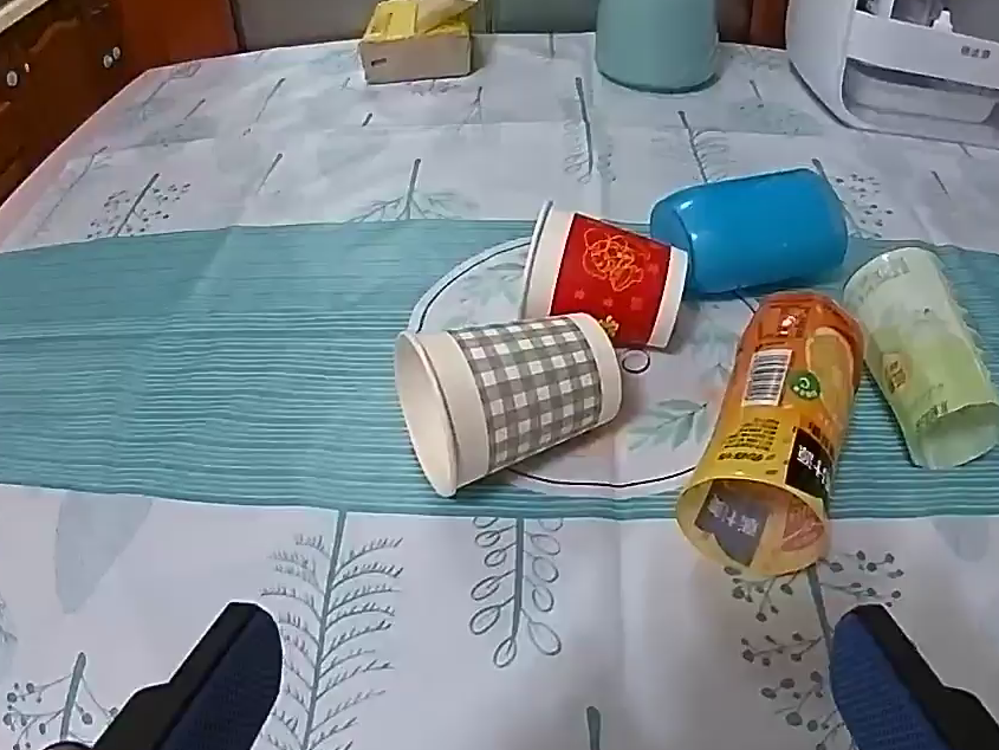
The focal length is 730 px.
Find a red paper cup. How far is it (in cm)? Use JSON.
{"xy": [608, 277], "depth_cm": 35.2}
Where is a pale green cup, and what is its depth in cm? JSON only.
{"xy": [927, 356], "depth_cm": 31.7}
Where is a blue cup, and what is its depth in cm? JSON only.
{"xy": [750, 230], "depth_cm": 38.8}
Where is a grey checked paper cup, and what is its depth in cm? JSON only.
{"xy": [511, 401], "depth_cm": 29.7}
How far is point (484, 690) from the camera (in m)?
0.269
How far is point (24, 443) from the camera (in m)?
0.347
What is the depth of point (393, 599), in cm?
29.5
